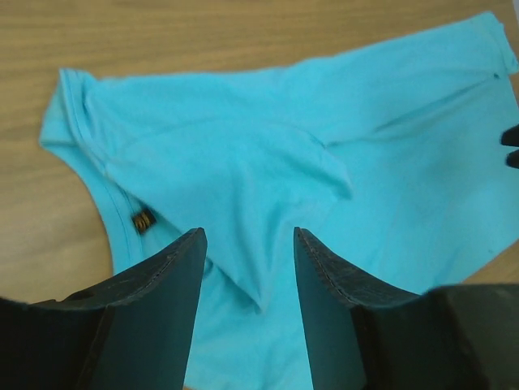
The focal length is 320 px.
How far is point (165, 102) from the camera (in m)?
0.259
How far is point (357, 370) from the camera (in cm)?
6.0
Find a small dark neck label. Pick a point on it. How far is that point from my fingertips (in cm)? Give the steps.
Where the fingertips would meet: at (249, 234), depth: about 14.9 cm
Small dark neck label: at (143, 219), depth: about 24.5 cm
Ahead = object depth - fingertip depth = 24.5 - 14.9 = 9.6 cm
Right of the fingertips: about -8.6 cm
Down from the fingertips: about -0.1 cm
Straight-line distance = sqrt(ahead^2 + right^2 + down^2) = sqrt(9.6^2 + (-8.6)^2 + (-0.1)^2) = 12.9 cm
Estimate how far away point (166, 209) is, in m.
0.252
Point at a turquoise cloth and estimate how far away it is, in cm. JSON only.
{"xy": [368, 146], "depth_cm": 36.2}
